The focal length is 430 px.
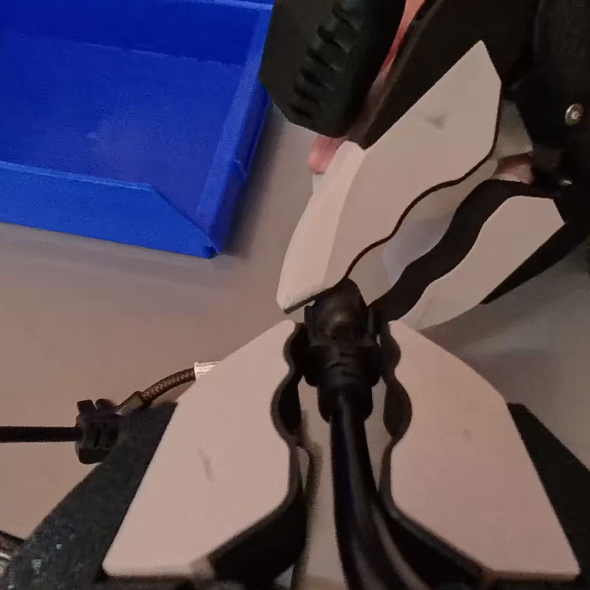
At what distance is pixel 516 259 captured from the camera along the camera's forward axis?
15.3 cm

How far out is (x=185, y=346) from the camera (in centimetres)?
33.0

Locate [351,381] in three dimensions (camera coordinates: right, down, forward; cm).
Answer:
(1.5, 2.4, 10.7)

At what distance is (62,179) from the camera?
0.273 meters

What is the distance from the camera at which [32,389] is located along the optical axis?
0.332 metres

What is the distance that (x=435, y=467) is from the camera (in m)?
0.071

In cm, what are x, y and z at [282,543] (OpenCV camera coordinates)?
(-0.2, 4.2, 6.6)

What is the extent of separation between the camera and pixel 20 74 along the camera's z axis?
17.95 inches

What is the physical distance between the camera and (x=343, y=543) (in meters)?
0.065

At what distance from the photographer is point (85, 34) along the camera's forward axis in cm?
45.2

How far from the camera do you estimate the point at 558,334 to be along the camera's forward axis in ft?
0.963

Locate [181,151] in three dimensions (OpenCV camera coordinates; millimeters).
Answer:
(-90, -111, 401)
